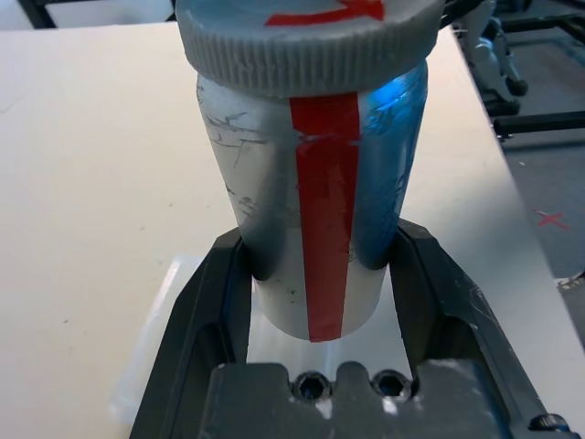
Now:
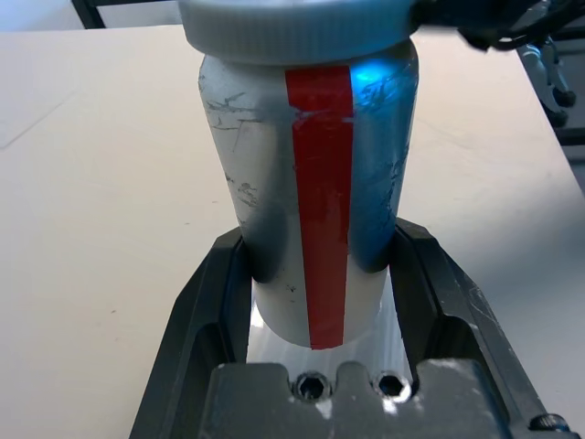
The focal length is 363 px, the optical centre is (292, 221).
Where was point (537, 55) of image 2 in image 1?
[490, 47]
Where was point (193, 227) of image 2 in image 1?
[152, 238]
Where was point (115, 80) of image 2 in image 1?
[66, 87]
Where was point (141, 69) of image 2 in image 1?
[93, 75]
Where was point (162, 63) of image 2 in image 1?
[115, 69]
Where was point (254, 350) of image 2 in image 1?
hidden
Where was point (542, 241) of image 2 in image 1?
[484, 234]
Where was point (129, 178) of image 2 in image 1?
[84, 191]
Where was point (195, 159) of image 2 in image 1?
[152, 168]
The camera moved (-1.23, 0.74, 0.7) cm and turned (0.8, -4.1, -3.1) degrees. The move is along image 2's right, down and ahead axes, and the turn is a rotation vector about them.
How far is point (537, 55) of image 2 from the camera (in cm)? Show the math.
Same point in image 1: (490, 47)
Lens distortion: small
Without the rotation = (490, 47) rotated by (-0.8, 4.1, 3.1) degrees = (533, 58)
Shift in x = 533 - 537 = -4 px, too small to triangulate
Depth ≈ 124.5 cm
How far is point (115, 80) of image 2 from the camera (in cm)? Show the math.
Same point in image 1: (66, 87)
Lens distortion: small
Without the rotation = (66, 87) rotated by (-0.8, 4.1, 3.1) degrees = (109, 87)
Shift in y = 87 - 80 = 7 px, too small to triangulate
Depth ≈ 45.8 cm
